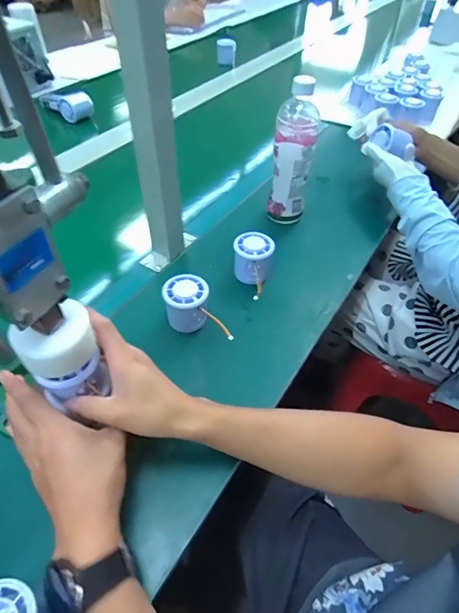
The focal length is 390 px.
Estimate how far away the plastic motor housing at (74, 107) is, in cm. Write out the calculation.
Endpoints: (58, 107), (94, 107)
Physical size ~ 8.7 cm
Size in pixels = 94 - 58 = 36 px
Depth = focal length * physical size / size in pixels = 390 * 8.7 / 36 = 94.2 cm
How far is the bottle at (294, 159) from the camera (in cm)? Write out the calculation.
Endpoints: (303, 74), (288, 224)
Physical size ~ 24.1 cm
Size in pixels = sqrt((303 - 288)**2 + (224 - 74)**2) = 151 px
Depth = focal length * physical size / size in pixels = 390 * 24.1 / 151 = 62.2 cm
